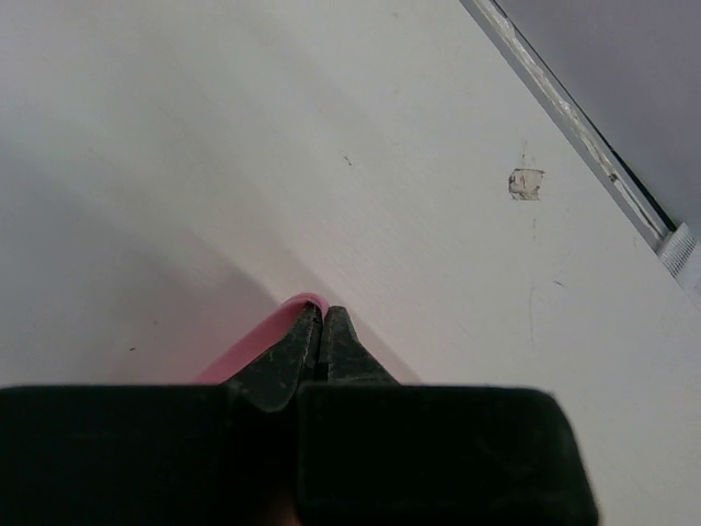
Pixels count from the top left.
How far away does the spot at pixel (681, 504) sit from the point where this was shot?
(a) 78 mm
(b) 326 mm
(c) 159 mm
(b)
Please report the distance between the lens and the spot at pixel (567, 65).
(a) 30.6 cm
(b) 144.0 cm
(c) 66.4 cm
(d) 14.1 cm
(a)
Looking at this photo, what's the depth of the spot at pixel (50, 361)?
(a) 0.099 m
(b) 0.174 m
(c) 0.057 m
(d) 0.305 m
(b)
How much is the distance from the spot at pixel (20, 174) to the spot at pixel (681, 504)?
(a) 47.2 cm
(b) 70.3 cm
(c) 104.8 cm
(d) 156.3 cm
(a)
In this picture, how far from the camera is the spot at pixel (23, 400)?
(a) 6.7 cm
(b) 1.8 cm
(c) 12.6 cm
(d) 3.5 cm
(d)
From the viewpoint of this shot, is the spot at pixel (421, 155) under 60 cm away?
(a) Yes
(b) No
(a)
